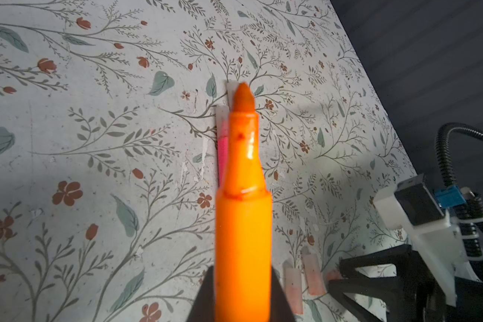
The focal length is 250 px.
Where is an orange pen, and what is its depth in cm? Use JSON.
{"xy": [242, 218], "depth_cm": 6.0}
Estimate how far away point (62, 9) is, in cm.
21.4
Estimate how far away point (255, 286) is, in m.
0.06
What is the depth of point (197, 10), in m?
0.32
